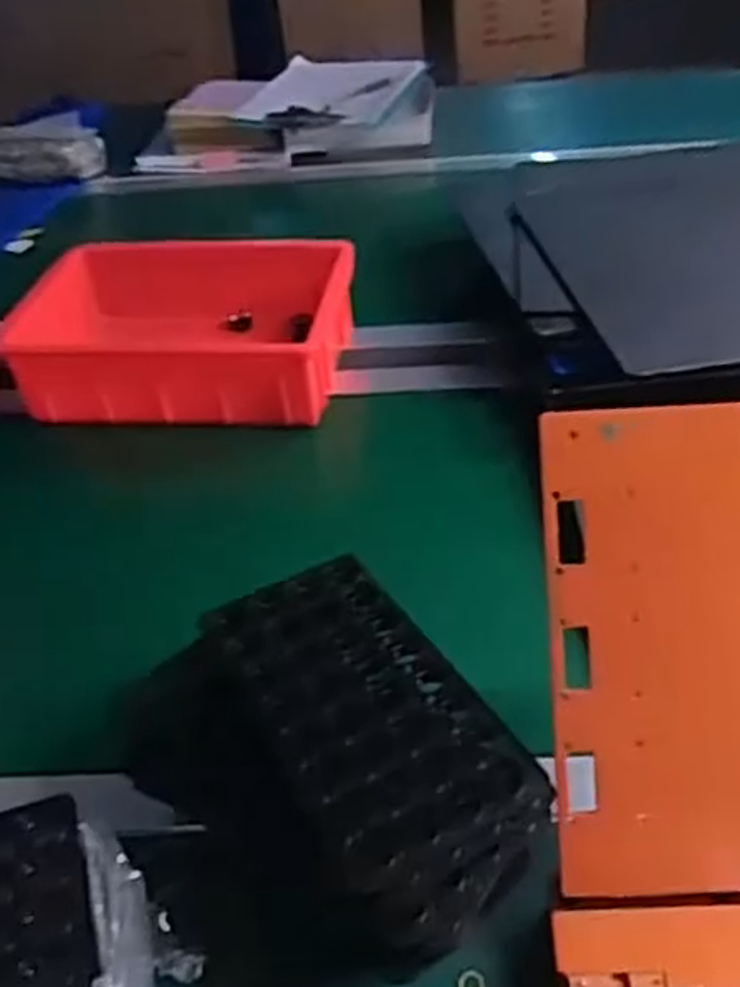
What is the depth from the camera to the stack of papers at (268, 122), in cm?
139.9
